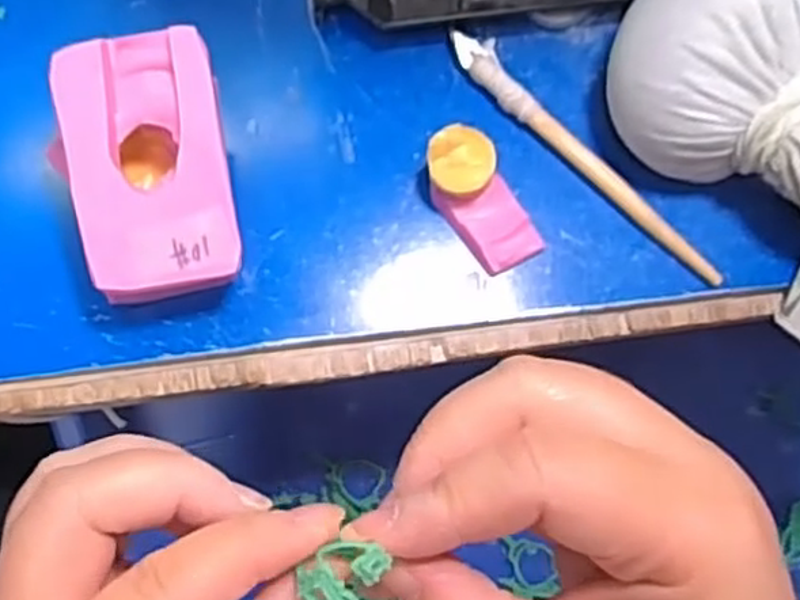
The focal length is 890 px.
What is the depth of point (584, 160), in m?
0.283
